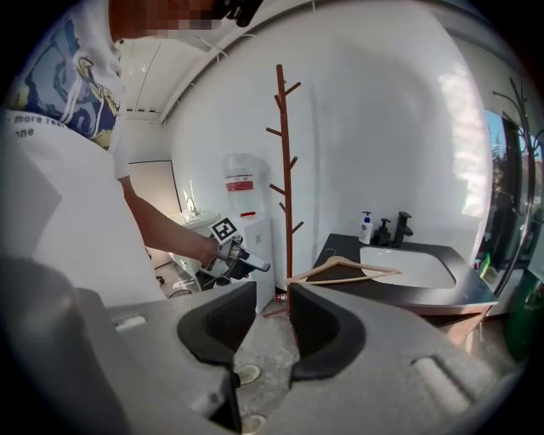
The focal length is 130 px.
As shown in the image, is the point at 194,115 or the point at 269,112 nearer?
the point at 269,112

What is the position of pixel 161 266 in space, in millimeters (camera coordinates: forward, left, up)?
(1693, 1901, -810)

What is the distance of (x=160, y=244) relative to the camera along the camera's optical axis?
0.255 metres

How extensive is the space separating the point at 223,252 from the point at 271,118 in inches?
37.11

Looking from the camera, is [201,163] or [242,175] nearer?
[242,175]

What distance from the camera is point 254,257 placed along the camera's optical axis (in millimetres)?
335

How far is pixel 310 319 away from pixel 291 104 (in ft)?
3.385

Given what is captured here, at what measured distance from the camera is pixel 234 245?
0.330 metres

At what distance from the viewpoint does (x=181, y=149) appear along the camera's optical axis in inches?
63.08

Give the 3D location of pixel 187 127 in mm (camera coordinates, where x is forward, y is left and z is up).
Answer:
(1395, 1218, 1286)

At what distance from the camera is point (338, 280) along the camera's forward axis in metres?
0.385

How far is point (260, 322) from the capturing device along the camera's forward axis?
915mm

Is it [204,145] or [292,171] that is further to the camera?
[204,145]

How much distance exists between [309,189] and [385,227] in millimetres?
487

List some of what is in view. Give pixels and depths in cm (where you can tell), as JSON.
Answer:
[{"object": "hanger", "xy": [344, 271]}, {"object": "rack", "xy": [287, 172], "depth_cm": 57.5}]

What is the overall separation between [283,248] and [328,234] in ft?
1.266

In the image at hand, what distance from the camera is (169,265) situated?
68.14 inches

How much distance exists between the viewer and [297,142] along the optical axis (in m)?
0.745
